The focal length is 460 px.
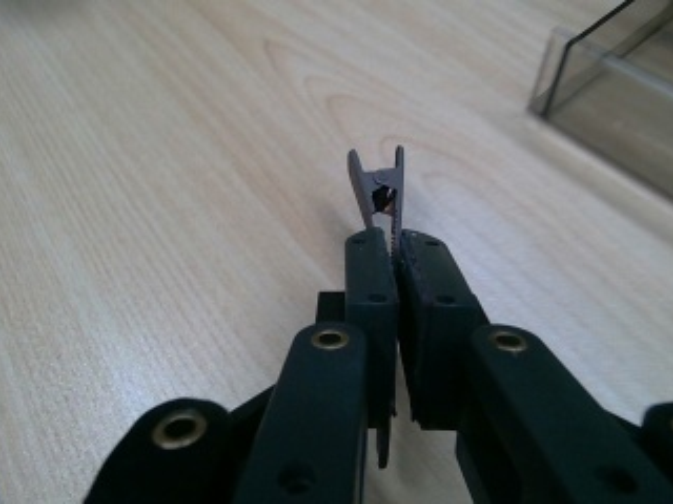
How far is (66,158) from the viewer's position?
0.163 meters

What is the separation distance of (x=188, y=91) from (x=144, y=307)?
0.302ft

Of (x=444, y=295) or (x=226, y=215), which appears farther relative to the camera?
(x=226, y=215)

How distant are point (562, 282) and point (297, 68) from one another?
0.126 metres

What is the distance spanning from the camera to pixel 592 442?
5.0 cm

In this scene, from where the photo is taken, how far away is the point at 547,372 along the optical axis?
0.062 meters

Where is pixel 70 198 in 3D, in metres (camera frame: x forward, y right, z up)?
(0.153, -0.087, 0.018)

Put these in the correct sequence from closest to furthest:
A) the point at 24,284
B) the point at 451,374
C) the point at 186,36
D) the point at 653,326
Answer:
1. the point at 451,374
2. the point at 653,326
3. the point at 24,284
4. the point at 186,36

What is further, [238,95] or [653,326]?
[238,95]

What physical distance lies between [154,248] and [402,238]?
80mm

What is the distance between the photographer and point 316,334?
7.2 centimetres

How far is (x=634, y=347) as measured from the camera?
10.8 cm

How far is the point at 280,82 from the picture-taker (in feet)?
0.575

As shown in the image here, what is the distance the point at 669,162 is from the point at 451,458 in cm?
10.0

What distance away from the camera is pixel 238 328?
4.78 inches

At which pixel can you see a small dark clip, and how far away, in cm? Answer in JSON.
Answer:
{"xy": [379, 192], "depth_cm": 11.2}

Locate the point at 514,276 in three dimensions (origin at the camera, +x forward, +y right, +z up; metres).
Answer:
(0.122, 0.048, -0.007)

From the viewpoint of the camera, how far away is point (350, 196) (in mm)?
142
